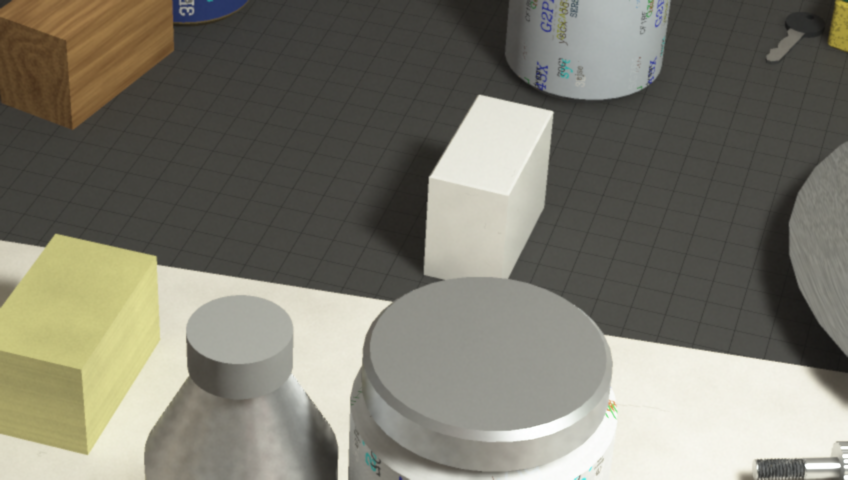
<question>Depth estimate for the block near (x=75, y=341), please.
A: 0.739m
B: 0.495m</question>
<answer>A</answer>
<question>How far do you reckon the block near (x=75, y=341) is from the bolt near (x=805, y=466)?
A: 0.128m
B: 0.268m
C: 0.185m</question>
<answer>B</answer>
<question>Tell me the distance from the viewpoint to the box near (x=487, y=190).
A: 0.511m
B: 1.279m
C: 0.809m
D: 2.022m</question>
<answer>C</answer>
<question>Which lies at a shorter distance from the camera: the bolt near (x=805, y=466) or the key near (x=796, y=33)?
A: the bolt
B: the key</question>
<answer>A</answer>
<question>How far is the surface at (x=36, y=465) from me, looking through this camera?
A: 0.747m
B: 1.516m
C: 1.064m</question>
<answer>A</answer>
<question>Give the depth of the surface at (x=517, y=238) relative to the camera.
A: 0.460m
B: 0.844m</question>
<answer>B</answer>
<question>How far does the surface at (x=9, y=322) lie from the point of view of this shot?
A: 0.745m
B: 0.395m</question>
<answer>A</answer>
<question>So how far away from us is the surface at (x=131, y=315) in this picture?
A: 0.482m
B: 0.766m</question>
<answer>B</answer>
